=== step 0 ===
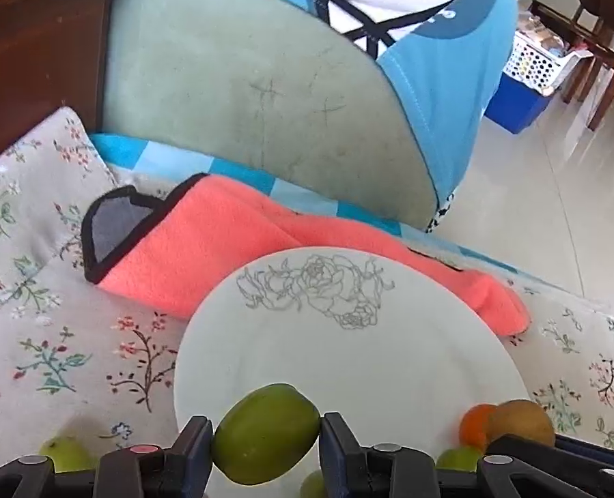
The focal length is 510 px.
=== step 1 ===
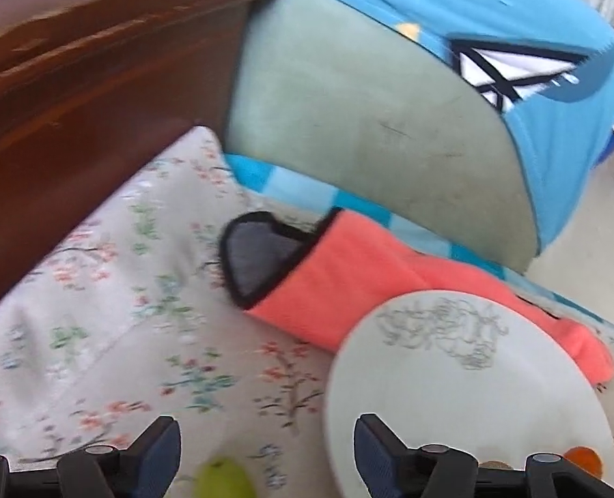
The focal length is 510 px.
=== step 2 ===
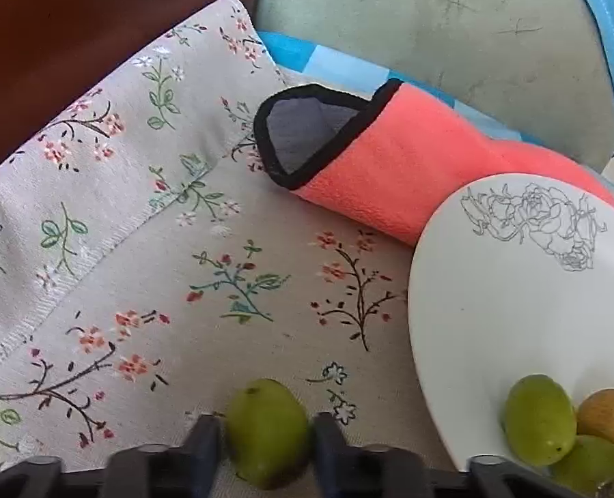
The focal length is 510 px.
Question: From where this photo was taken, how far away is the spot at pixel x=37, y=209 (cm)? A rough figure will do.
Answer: 19 cm.

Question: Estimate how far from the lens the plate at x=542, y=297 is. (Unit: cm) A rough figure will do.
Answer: Looks like 22 cm.

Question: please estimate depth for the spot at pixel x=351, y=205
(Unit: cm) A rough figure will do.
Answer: Approximately 22 cm.

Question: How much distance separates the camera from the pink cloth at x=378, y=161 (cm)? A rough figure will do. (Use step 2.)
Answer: The pink cloth at x=378, y=161 sits about 23 cm away.

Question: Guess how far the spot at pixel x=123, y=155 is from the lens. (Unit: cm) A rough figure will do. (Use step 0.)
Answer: Around 39 cm.

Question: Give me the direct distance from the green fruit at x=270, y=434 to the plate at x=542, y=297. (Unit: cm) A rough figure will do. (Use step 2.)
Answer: About 15 cm apart.

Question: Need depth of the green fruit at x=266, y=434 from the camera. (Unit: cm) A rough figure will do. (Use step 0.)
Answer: I'd say 13 cm.

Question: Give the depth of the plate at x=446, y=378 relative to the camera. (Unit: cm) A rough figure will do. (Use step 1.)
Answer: It's about 30 cm away.

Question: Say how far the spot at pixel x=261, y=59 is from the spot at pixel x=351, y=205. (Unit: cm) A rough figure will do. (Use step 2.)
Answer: Estimated: 15 cm.

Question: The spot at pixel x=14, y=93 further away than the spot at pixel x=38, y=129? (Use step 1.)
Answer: Nope.

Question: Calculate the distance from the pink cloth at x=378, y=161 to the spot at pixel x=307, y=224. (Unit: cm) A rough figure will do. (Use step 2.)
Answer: Just about 4 cm.

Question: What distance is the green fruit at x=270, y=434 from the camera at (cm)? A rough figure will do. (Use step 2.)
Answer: That's 14 cm.

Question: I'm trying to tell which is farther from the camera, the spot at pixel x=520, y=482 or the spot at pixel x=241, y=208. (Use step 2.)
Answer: That's the spot at pixel x=241, y=208.

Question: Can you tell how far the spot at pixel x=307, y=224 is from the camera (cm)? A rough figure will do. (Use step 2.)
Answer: 24 cm from the camera.

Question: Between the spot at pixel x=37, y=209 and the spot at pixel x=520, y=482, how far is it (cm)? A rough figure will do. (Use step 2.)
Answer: I'd say 19 cm.

